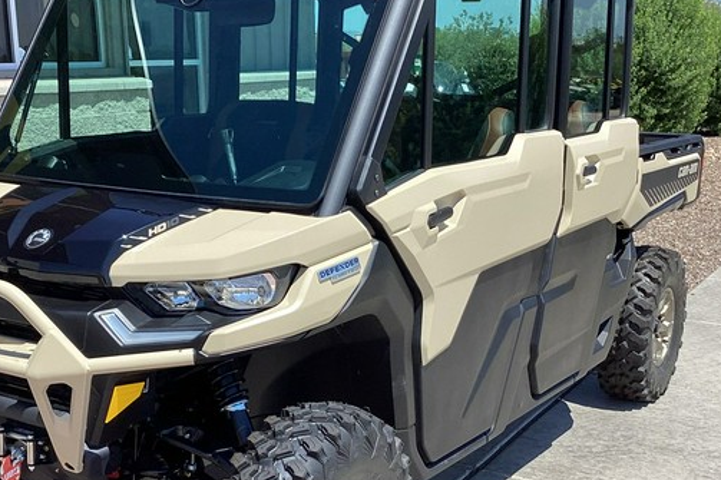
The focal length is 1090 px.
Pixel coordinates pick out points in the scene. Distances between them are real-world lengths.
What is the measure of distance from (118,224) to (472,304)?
4.35 ft

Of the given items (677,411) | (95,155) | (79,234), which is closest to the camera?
(79,234)

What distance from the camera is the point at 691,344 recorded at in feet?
24.1

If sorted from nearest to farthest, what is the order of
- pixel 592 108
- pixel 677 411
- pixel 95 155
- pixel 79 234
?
pixel 79 234 → pixel 95 155 → pixel 592 108 → pixel 677 411

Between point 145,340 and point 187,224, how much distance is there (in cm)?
39

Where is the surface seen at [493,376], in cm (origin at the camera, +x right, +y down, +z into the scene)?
(50, 51, 409)

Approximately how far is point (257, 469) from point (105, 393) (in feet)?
1.59

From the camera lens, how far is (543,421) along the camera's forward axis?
225 inches

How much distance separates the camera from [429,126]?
3.56 meters

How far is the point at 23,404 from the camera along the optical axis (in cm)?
311

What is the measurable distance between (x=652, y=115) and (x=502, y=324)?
581 inches

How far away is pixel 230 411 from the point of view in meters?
3.29

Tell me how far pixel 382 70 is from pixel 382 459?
1189 millimetres

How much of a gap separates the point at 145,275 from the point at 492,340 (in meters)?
1.54

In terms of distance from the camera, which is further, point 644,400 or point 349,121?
point 644,400

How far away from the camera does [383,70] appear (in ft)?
11.1

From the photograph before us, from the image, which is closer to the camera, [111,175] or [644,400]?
[111,175]

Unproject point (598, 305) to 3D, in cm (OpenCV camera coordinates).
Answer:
(108, 30, 503)

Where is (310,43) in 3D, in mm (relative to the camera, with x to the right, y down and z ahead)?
(-162, -626, 3536)

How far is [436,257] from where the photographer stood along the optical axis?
11.7 ft

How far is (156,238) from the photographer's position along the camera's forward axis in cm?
305

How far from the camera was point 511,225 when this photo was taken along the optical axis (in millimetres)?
3997

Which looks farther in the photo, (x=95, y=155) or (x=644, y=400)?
(x=644, y=400)
